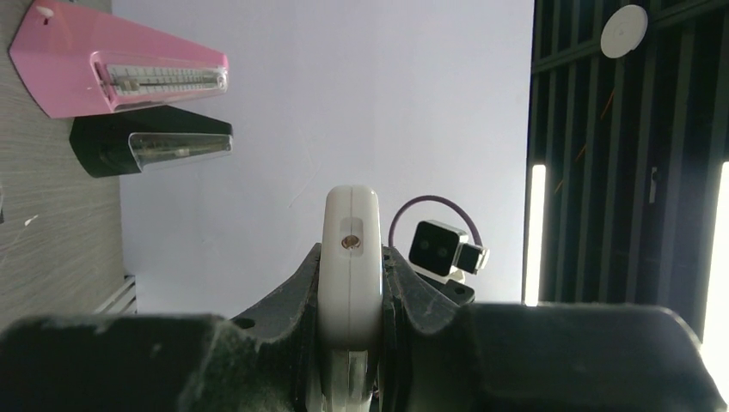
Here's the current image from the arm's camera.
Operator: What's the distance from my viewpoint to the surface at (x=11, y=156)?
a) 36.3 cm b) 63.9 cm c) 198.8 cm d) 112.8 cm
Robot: a)
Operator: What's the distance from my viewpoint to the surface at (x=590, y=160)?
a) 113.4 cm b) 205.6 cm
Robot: b)
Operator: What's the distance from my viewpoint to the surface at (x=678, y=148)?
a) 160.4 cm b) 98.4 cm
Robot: a)
